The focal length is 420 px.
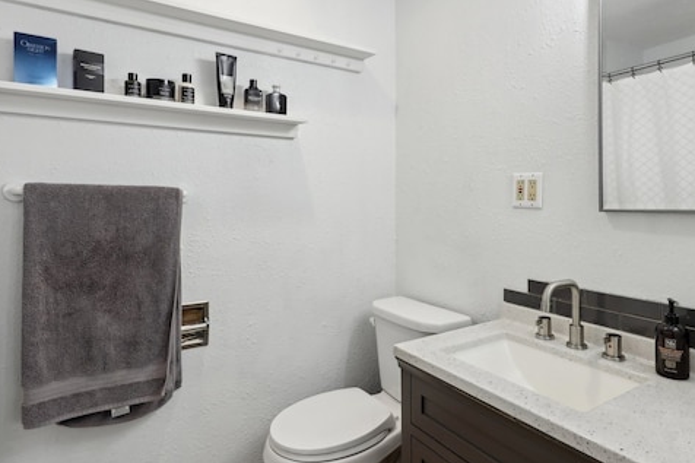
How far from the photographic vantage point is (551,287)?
1086 millimetres

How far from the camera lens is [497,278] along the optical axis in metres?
1.56

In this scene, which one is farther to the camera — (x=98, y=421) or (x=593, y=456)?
(x=98, y=421)

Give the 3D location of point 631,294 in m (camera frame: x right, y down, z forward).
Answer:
(0.81, 0.18, 1.14)

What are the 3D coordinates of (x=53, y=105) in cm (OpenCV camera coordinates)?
(-94, -41, 142)

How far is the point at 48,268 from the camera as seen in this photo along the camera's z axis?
56.0 inches

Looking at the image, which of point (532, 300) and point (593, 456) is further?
point (532, 300)

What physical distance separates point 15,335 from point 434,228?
1.52m

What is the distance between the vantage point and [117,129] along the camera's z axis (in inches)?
60.4

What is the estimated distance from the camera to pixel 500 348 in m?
1.36

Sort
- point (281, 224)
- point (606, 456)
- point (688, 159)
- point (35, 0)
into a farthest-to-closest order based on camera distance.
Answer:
point (281, 224)
point (35, 0)
point (688, 159)
point (606, 456)

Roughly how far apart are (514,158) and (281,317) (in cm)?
115

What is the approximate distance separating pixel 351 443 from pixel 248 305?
2.19 ft

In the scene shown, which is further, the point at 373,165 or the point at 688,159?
the point at 373,165

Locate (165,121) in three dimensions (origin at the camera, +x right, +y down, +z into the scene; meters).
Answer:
(-0.66, -0.41, 1.59)

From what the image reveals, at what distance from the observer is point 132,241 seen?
4.96 ft

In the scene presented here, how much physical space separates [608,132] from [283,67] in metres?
1.28

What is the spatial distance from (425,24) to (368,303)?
4.37 feet

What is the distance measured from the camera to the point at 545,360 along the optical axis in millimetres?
1238

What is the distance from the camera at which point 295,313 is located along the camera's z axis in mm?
1888

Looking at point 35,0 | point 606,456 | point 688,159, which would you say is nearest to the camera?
point 606,456

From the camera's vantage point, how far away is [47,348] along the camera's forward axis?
4.71 ft

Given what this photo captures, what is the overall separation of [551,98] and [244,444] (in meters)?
1.78
